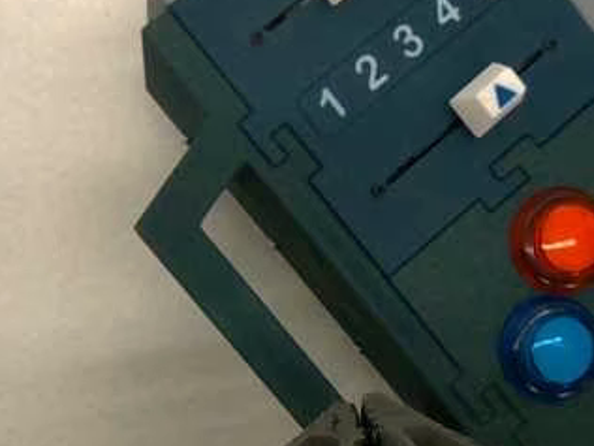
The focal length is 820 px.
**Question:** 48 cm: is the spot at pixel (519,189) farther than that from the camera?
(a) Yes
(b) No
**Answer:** b

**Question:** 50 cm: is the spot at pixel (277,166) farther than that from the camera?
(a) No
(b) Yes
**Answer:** a

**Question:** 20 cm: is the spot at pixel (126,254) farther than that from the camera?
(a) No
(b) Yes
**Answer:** b

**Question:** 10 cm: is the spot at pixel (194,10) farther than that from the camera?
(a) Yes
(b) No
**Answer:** a

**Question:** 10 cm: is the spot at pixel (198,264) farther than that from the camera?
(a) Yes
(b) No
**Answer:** a

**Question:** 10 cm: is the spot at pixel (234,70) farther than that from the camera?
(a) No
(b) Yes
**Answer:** b

